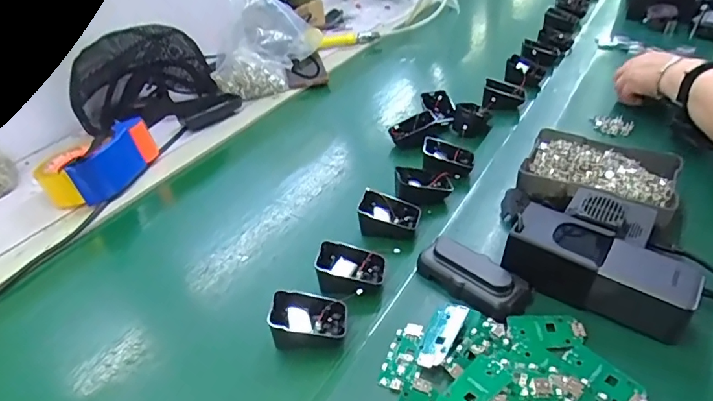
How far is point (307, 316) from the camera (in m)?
0.429
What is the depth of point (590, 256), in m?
0.445
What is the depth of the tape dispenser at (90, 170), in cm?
69.6
